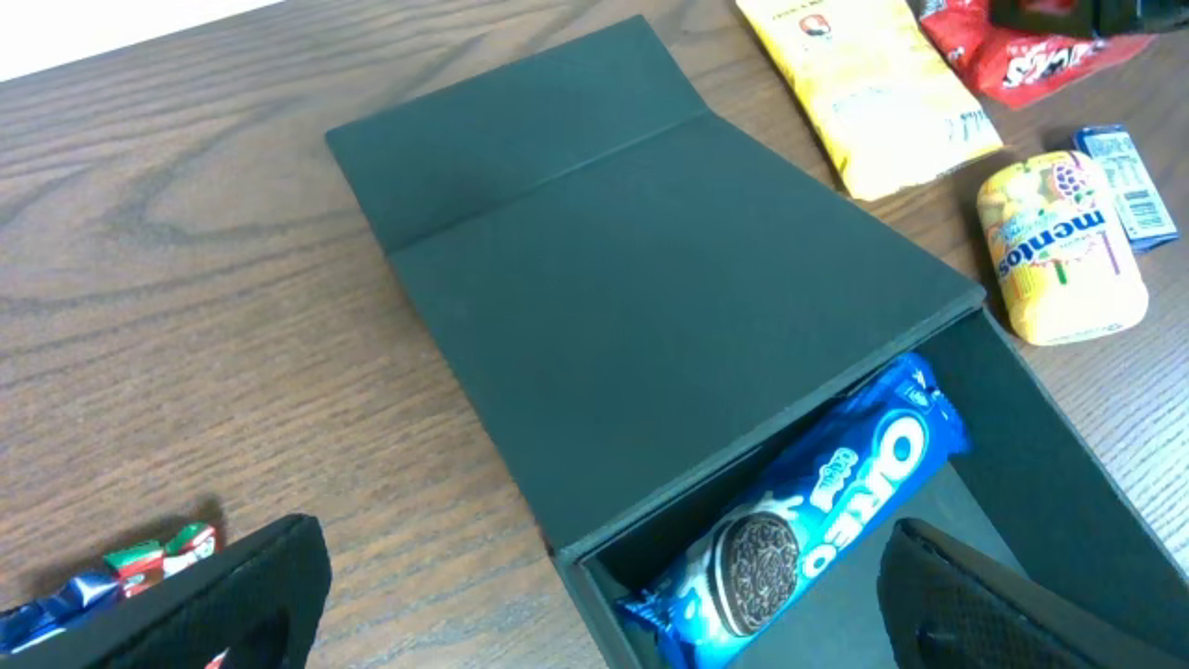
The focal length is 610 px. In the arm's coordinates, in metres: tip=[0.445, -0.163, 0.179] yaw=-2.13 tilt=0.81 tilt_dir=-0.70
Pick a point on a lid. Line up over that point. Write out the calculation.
Lid: pixel (662, 294)
Going straight down, the gripper lands at: (546, 549)
Offset right in the image ≈ 0.048 m
Offset up in the image ≈ 0.104 m
Image right, in the arm's axes = (cos(yaw), sin(yaw)) = (cos(-2.13), sin(-2.13)) = (-0.531, -0.848)
Image up, in the arm's axes = (-sin(yaw), cos(yaw)) = (0.848, -0.531)
Move = offset right × image right + offset up × image up = 0.048 × (-0.531, -0.848) + 0.104 × (0.848, -0.531) = (0.063, -0.096) m
Goal = tip + move = (0.445, -0.163) + (0.063, -0.096) = (0.508, -0.259) m
Length of the move = √(0.063² + (-0.096)²) = 0.115 m
Lined up already (within 0.02 m)? 0.115 ≥ 0.02, so no
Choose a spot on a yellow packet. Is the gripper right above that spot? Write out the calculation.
Yellow packet: pixel (898, 118)
Going straight down, the gripper lands at: (546, 549)
Offset right in the image ≈ 0.190 m
Offset up in the image ≈ 0.228 m
Image right, in the arm's axes = (cos(yaw), sin(yaw)) = (cos(-2.13), sin(-2.13)) = (-0.531, -0.848)
Image up, in the arm's axes = (-sin(yaw), cos(yaw)) = (0.848, -0.531)
Move = offset right × image right + offset up × image up = 0.190 × (-0.531, -0.848) + 0.228 × (0.848, -0.531) = (0.092, -0.282) m
Goal = tip + move = (0.445, -0.163) + (0.092, -0.282) = (0.537, -0.445) m
Length of the move = √(0.092² + (-0.282)²) = 0.297 m
Lined up (within 0.02 m)? 0.297 ≥ 0.02, so no
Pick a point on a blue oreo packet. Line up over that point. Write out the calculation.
Blue oreo packet: pixel (844, 474)
Going straight down, the gripper lands at: (546, 549)
Offset right in the image ≈ 0.129 m
Offset up in the image ≈ 0.031 m
Image right, in the arm's axes = (cos(yaw), sin(yaw)) = (cos(-2.13), sin(-2.13)) = (-0.531, -0.848)
Image up, in the arm's axes = (-sin(yaw), cos(yaw)) = (0.848, -0.531)
Move = offset right × image right + offset up × image up = 0.129 × (-0.531, -0.848) + 0.031 × (0.848, -0.531) = (-0.042, -0.126) m
Goal = tip + move = (0.445, -0.163) + (-0.042, -0.126) = (0.403, -0.289) m
Length of the move = √((-0.042)² + (-0.126)²) = 0.133 m
Lined up already (within 0.02 m)? 0.133 ≥ 0.02, so no
